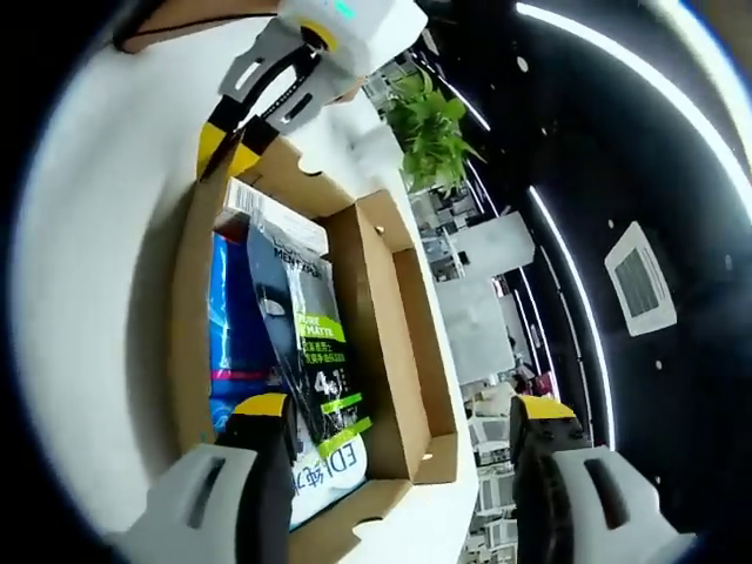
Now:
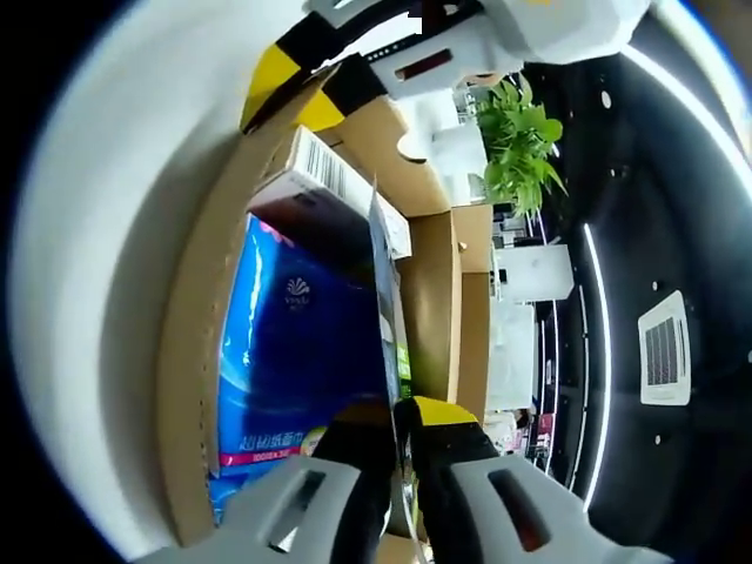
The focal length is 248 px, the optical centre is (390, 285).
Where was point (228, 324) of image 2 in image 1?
[209, 293]
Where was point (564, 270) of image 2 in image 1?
[522, 236]
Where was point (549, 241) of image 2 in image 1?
[500, 212]
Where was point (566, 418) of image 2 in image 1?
[566, 374]
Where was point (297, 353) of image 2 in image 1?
[253, 309]
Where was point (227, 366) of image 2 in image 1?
[211, 316]
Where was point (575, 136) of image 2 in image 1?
[501, 107]
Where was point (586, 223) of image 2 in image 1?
[531, 185]
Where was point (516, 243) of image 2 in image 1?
[469, 224]
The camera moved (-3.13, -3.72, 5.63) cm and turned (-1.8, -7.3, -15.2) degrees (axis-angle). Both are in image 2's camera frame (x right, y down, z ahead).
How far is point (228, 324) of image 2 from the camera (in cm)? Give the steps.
Match in image 1: (209, 293)
Lens distortion: too large to triangulate
Estimated depth ≈ 6.8 cm
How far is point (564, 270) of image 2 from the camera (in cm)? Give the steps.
Match in image 1: (522, 236)
Lens distortion: too large to triangulate
Estimated depth ≈ 437.0 cm
